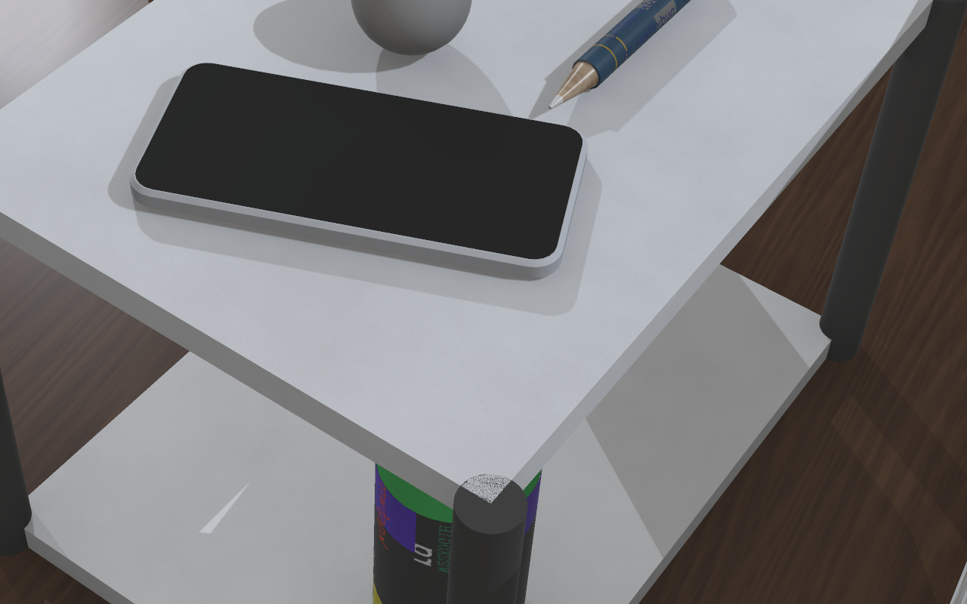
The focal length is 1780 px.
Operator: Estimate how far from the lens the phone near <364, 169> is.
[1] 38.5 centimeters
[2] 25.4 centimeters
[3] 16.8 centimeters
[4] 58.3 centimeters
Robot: 4
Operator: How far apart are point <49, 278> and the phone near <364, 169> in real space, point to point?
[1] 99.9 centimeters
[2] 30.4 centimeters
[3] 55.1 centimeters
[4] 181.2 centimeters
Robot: 2
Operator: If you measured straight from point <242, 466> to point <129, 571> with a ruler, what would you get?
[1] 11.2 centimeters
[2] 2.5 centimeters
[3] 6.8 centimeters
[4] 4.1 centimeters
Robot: 3
